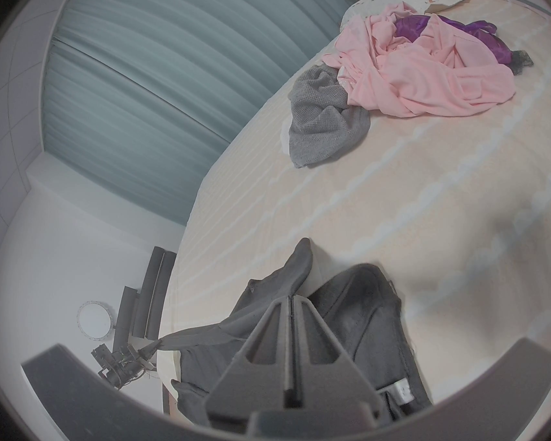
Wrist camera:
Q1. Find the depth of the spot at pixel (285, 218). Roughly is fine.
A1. approx. 28 cm

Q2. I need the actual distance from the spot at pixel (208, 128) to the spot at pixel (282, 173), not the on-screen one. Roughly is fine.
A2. approx. 138 cm

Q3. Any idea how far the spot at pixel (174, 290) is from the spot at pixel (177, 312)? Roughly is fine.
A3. approx. 18 cm

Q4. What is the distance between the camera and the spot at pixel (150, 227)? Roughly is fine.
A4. approx. 215 cm

